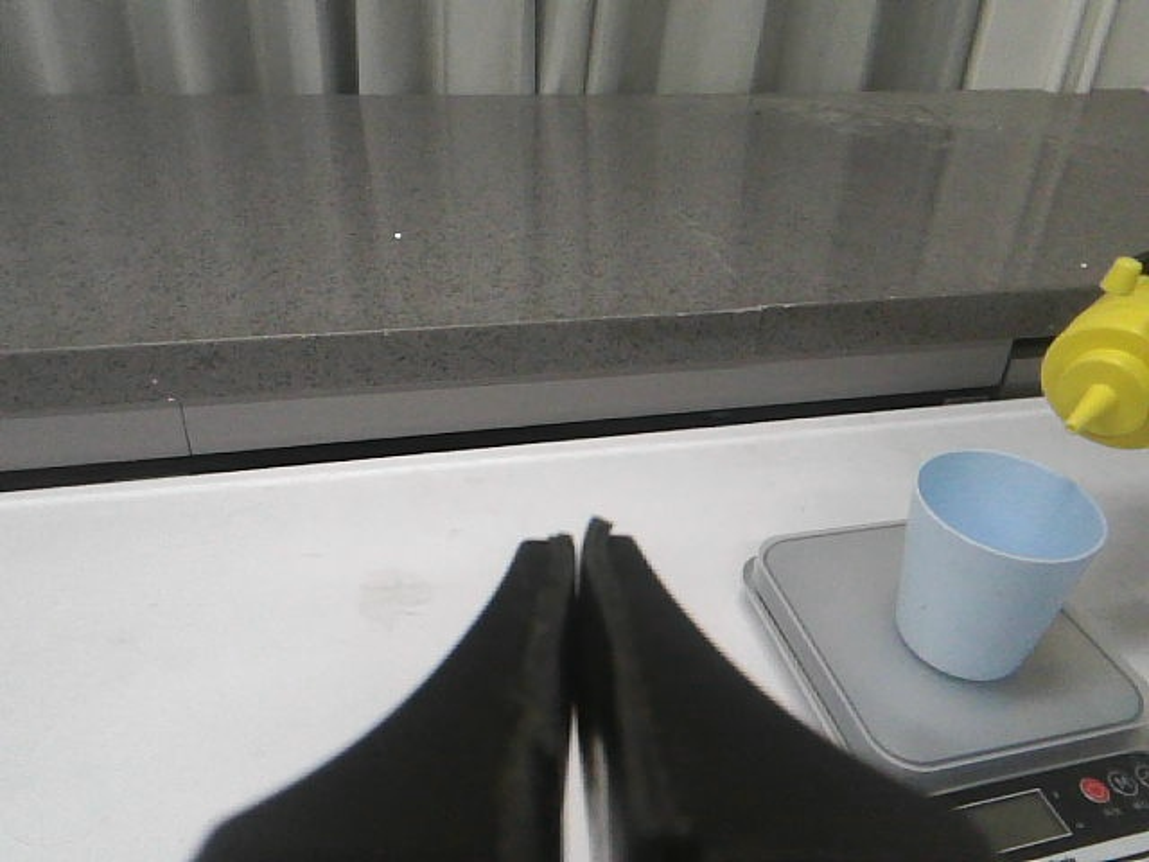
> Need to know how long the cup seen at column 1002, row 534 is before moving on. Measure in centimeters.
roughly 10.1 centimeters
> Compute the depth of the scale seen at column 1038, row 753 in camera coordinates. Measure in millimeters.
roughly 369 millimeters
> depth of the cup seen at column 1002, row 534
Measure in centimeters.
roughly 39.9 centimeters
